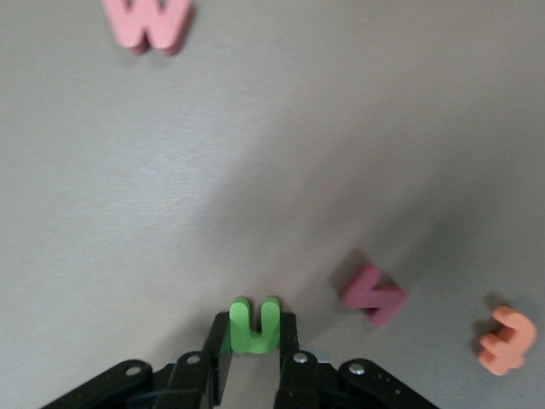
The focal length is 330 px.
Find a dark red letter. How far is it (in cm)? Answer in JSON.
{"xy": [374, 295], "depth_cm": 15.1}
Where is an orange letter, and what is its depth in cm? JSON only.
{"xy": [501, 340], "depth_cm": 15.5}
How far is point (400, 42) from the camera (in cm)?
15.0
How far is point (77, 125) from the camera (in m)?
0.150
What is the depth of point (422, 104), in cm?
15.2
